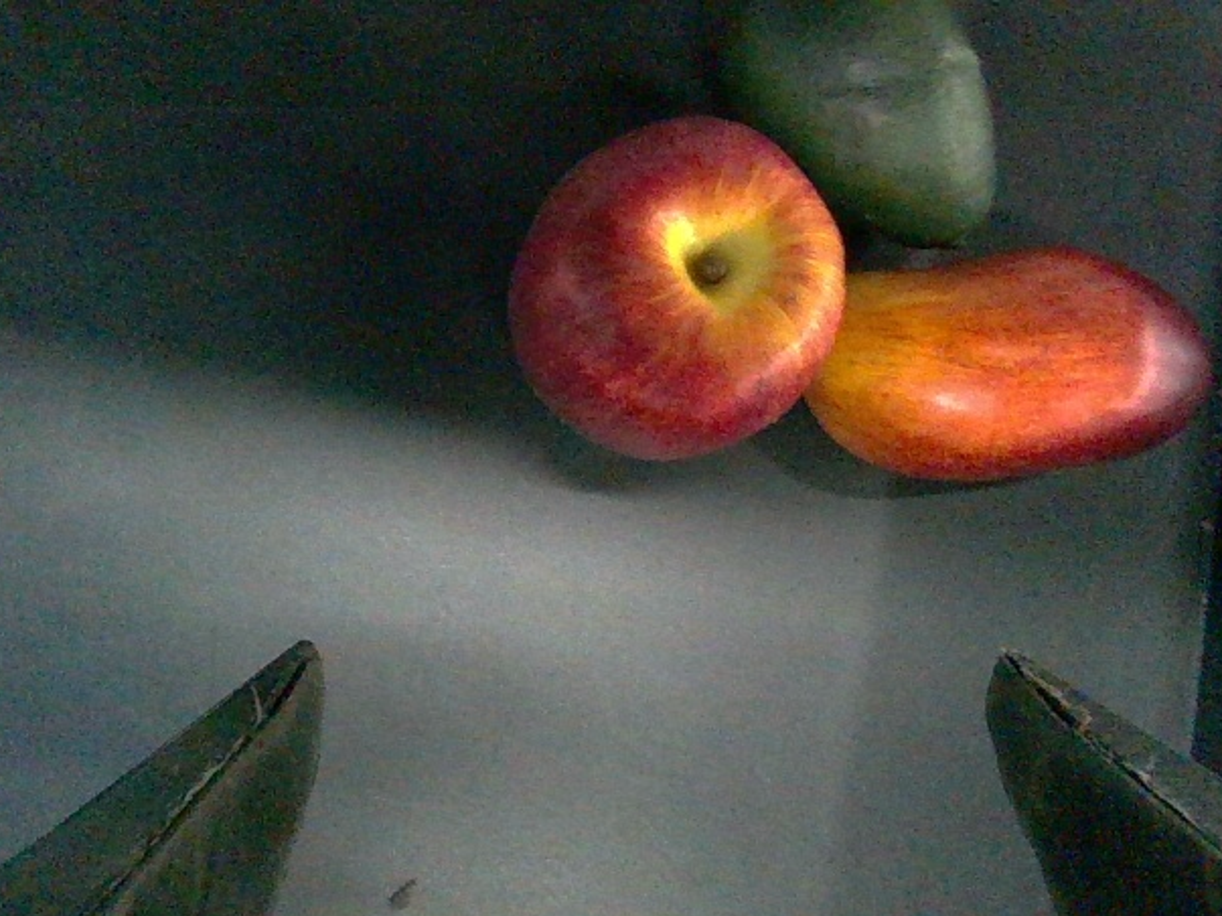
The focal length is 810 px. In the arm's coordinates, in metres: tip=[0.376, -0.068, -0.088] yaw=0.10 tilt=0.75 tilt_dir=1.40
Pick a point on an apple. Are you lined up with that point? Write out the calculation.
Apple: pixel (675, 302)
Spot straight below the gripper: (495, 662)
Error right in the image ≈ 0.025 m
Error up in the image ≈ 0.076 m
Image right, in the arm's axes = (cos(yaw), sin(yaw)) = (cos(0.10), sin(0.10)) = (0.995, 0.100)
Image up, in the arm's axes = (-sin(yaw), cos(yaw)) = (-0.100, 0.995)
Move = error right · image right + error up · image up = 0.025 · (0.995, 0.100) + 0.076 · (-0.100, 0.995) = (0.017, 0.078) m
Goal = tip + move = (0.376, -0.068) + (0.017, 0.078) = (0.393, 0.010) m
Distance to move = √(0.017² + 0.078²) = 0.080 m
Lined up (within 0.02 m)? 0.080 ≥ 0.02, so no
